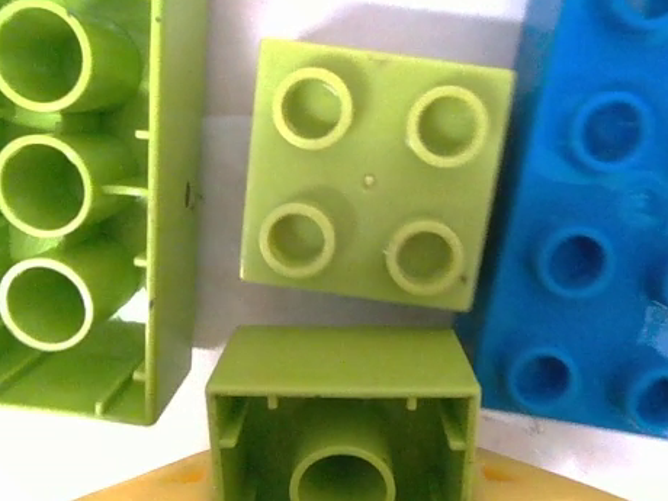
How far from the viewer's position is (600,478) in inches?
3.99

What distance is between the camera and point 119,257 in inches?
3.43

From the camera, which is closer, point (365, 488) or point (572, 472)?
point (365, 488)

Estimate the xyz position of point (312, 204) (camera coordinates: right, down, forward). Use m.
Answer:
(-0.003, -0.006, 0.071)

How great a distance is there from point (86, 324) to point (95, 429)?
38 mm

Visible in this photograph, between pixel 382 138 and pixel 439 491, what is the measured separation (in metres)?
0.048

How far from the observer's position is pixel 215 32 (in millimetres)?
87

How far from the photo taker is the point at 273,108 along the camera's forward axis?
0.067 metres

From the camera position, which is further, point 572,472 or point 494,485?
point 572,472

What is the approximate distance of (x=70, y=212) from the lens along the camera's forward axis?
0.079 meters

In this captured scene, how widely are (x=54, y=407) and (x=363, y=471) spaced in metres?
0.044

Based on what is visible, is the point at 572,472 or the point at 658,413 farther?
the point at 572,472

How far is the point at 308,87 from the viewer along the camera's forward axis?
2.73 inches

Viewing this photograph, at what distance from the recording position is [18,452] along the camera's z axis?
0.106 metres

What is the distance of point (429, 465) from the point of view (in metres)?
0.079

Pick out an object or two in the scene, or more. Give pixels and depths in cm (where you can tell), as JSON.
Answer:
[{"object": "lime green lego", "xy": [341, 458]}, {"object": "green square lego", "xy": [375, 174], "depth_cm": 7.0}, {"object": "upturned long green lego", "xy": [44, 167], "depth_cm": 7.8}, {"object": "blue lego", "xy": [632, 174], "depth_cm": 7.2}]

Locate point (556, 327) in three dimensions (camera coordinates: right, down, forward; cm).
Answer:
(3.0, 1.0, 7.6)
